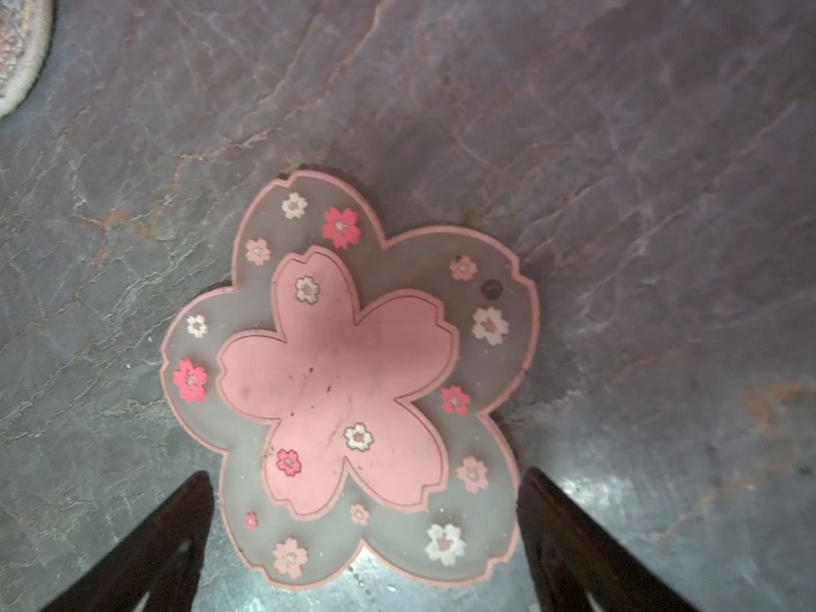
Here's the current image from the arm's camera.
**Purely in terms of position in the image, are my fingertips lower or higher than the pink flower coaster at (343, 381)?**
lower

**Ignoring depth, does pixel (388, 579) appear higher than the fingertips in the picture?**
no

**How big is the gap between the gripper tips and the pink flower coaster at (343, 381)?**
around 4 centimeters

